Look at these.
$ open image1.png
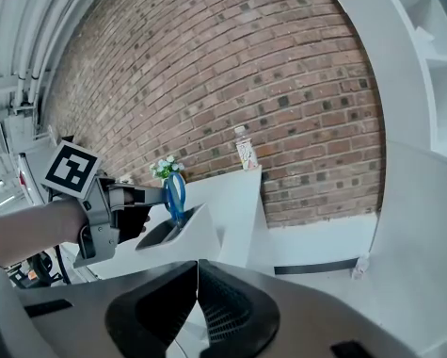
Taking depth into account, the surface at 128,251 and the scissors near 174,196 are 9.7in apart.
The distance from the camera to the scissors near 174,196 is 8.3in.
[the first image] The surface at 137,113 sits 28.3in from the camera.
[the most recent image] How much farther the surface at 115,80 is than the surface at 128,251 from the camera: 14.6in.
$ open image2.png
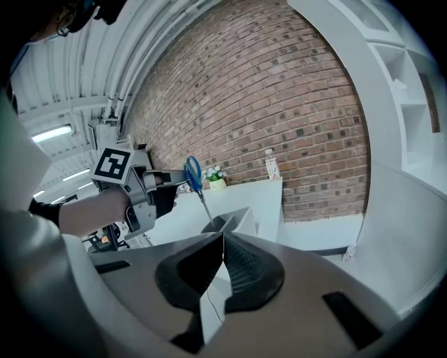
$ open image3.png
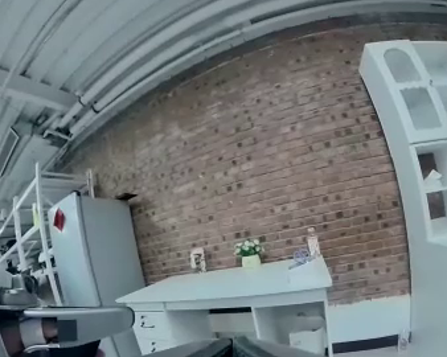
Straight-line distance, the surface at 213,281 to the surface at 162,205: 34.3in.
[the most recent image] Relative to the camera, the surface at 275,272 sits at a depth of 36.5in.
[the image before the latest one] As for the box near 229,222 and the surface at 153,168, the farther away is the surface at 153,168.
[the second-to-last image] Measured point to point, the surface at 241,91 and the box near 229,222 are 29.5in apart.
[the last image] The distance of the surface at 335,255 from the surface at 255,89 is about 51.8in.
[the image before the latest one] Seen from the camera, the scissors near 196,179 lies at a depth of 8.4in.
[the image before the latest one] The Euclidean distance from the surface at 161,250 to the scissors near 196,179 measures 6.3in.
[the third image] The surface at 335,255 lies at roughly 43.0in from the camera.
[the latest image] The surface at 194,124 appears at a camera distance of 66.4in.
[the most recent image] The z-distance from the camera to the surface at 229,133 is 60.9in.
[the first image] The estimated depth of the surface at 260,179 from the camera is 18.4in.
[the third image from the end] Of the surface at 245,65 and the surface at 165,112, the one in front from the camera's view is the surface at 245,65.
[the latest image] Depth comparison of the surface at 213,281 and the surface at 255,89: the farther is the surface at 255,89.
